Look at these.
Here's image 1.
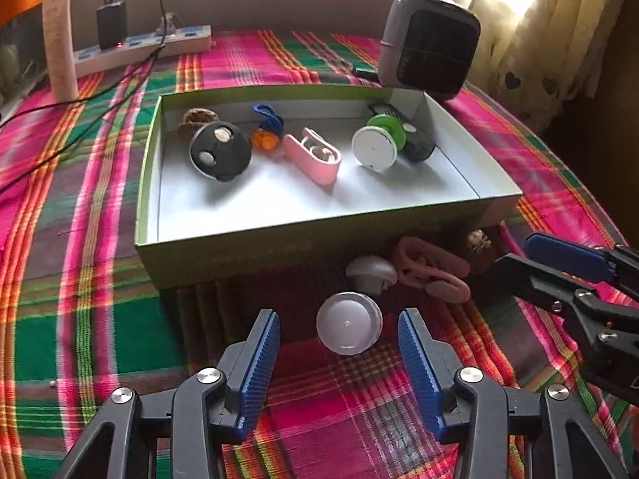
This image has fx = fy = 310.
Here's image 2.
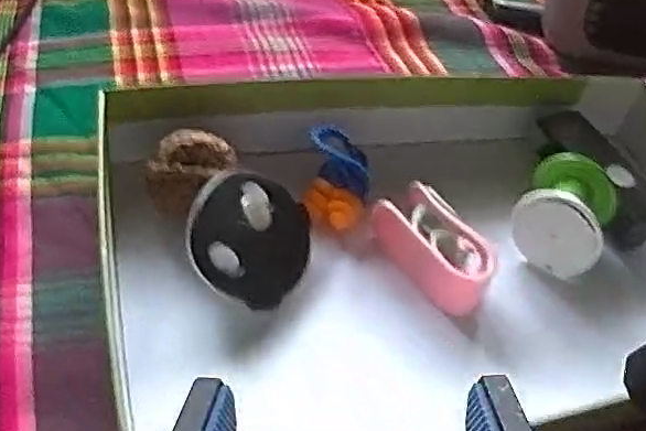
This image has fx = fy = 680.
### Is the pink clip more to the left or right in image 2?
Right

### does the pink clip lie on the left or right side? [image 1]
Right

